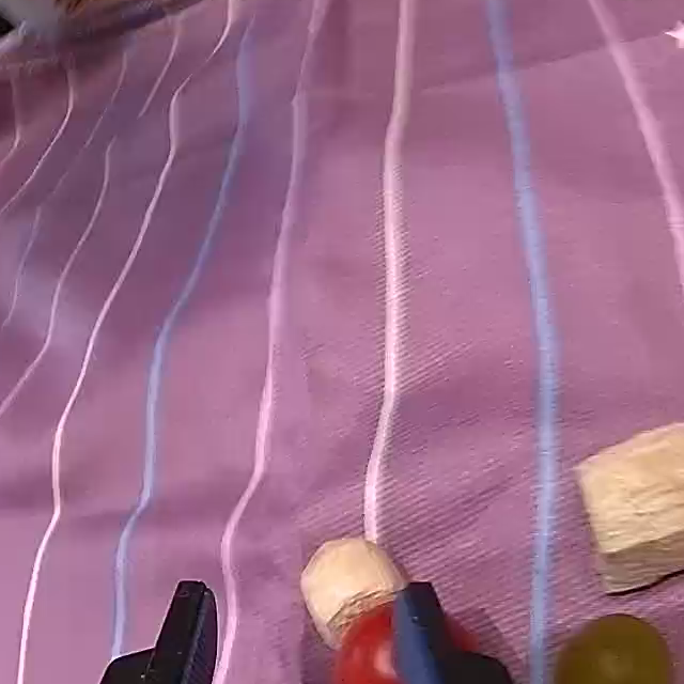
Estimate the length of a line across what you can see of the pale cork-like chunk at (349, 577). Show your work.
Real size: about 2.2 cm
Edges: (309, 612), (383, 550)
Apparent size = sqrt((383 - 309)^2 + (612 - 550)^2) = 97 px
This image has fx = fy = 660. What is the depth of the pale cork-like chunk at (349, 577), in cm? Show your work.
Distance from the camera = focal length * real size / apparent size = 660 * 2.2 / 97 = 15.0 cm
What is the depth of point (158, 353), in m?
0.23
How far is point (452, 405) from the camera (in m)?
0.17
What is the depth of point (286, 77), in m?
0.26
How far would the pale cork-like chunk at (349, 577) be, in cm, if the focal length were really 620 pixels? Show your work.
Distance from the camera = focal length * real size / apparent size = 620 * 2.2 / 97 = 14.1 cm
